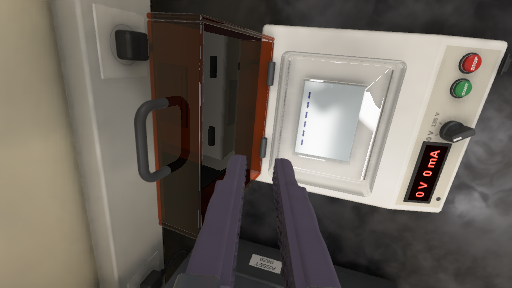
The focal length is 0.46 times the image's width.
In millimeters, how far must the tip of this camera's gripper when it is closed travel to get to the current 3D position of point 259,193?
294

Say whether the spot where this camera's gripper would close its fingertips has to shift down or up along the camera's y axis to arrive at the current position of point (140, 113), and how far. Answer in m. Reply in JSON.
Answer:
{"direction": "up", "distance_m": 0.038}

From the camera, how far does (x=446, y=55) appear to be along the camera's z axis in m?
0.27

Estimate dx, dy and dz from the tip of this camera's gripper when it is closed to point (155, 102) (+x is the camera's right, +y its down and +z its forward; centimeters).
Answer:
(-7.8, -4.7, 1.5)

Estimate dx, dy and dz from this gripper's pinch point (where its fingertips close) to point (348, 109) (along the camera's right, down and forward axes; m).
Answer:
(0.110, -0.058, 0.130)

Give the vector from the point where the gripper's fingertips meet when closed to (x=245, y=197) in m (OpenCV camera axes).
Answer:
(-0.022, 0.085, 0.295)

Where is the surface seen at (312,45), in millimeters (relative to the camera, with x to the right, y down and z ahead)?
(69, -120, 297)

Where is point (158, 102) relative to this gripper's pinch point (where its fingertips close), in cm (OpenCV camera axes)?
(-7.7, -4.8, 1.8)

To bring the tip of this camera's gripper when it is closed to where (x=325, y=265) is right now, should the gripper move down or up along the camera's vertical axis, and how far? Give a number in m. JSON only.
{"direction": "down", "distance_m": 0.024}

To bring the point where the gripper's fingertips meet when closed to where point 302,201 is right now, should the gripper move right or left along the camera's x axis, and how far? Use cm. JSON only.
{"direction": "right", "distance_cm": 1.9}

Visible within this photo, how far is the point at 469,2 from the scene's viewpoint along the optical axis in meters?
0.29

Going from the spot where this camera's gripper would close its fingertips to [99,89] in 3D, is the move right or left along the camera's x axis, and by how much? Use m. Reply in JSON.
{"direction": "left", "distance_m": 0.194}

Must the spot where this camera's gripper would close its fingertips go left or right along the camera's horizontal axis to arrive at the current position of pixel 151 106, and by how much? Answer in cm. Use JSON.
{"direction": "left", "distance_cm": 7.9}

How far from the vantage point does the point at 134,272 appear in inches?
16.82

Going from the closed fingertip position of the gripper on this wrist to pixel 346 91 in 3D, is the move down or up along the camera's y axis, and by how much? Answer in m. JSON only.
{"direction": "up", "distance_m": 0.079}

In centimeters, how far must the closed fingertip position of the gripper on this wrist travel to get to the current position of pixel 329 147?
17.7

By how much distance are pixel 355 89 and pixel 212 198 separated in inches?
9.48

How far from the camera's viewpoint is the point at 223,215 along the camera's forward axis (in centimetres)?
10.0

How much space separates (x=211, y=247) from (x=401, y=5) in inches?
14.47

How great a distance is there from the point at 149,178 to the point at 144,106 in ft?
0.19
